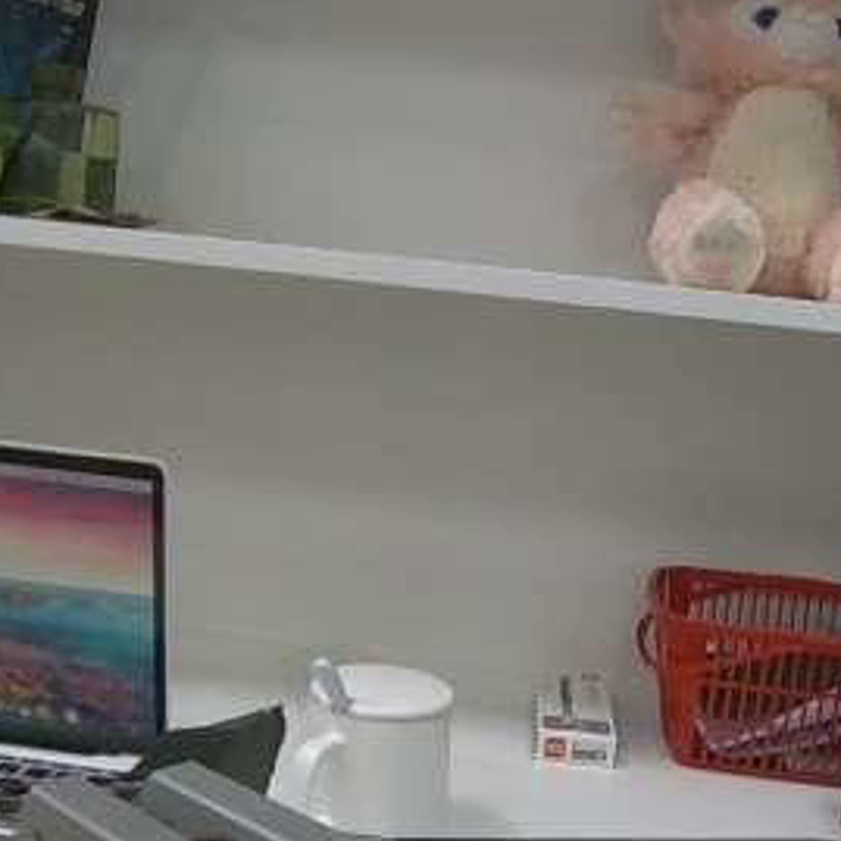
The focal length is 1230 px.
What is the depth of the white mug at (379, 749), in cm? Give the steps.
Real size ≈ 8.3 cm
Endpoints: (304, 740), (447, 758)
Size in pixels = sqrt((447 - 304)^2 + (758 - 740)^2) = 144 px
Depth = focal length * real size / size in pixels = 1230 * 8.3 / 144 = 70.9 cm
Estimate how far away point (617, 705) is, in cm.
102.0
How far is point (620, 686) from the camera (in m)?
1.058
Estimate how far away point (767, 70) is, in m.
0.880
